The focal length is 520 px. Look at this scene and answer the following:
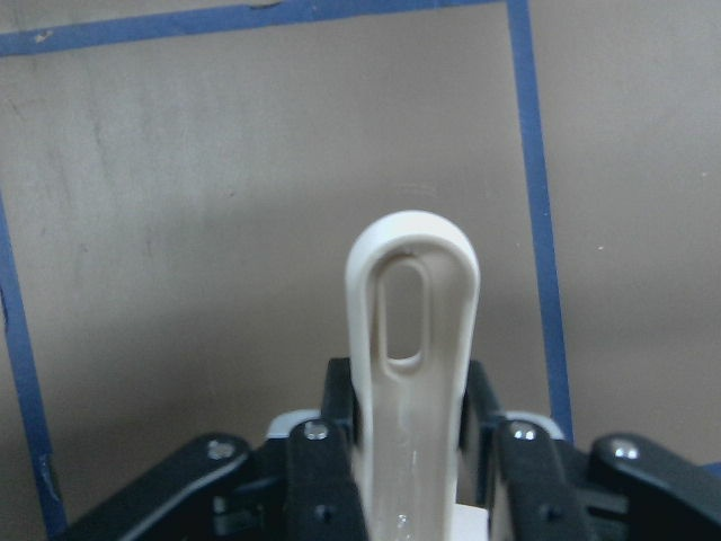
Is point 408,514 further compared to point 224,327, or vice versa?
point 224,327

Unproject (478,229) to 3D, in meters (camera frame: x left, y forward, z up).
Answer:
(-0.050, 0.230, 0.018)

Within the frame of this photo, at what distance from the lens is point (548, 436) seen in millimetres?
104

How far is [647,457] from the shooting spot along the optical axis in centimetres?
10.1

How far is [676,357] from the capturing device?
0.24 metres

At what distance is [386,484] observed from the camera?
0.16m

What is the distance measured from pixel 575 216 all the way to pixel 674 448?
0.386ft

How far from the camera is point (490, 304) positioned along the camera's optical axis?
233mm

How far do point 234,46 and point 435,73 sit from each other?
8.6 cm

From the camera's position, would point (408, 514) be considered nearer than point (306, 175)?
Yes

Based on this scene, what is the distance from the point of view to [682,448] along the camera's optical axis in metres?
0.24

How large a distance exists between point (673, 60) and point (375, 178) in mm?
146

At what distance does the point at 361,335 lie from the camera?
13.7cm

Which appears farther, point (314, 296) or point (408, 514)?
point (314, 296)

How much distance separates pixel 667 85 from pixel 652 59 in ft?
0.04

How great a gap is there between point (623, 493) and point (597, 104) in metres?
0.18

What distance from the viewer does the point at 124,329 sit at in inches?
8.71

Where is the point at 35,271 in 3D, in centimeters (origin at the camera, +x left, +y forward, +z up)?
(13.8, 21.7, -0.1)

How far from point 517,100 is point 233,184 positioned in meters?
0.13

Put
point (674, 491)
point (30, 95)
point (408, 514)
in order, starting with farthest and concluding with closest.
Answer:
point (30, 95) → point (408, 514) → point (674, 491)

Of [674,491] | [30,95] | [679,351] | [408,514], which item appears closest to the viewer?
[674,491]

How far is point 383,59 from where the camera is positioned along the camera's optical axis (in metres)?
0.22

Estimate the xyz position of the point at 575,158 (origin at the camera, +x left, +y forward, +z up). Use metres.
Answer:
(-0.094, 0.232, 0.049)
